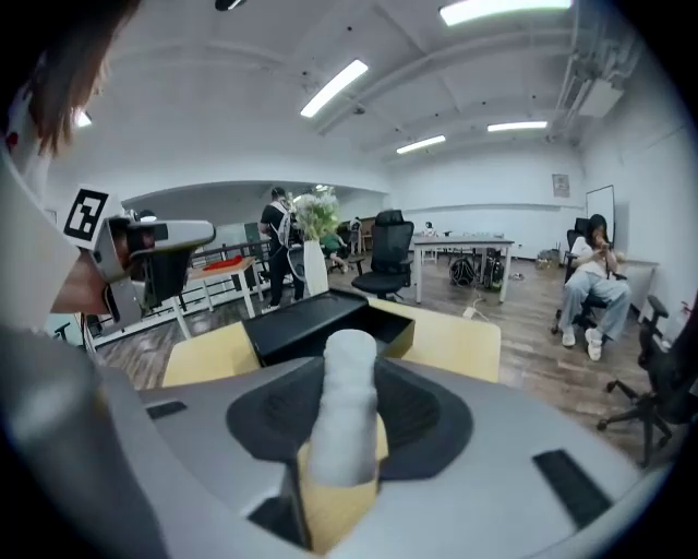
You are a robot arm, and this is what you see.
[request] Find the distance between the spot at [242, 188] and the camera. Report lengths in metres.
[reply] About 5.29 m.
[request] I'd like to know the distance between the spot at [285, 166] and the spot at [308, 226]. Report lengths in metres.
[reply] About 3.36 m.
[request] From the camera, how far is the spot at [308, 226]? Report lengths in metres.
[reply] About 0.49 m.
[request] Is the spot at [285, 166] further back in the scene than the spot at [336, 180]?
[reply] No.
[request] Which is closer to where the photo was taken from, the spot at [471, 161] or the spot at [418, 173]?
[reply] The spot at [471, 161].
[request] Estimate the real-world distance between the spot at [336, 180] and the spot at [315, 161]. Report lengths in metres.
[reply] About 0.69 m.
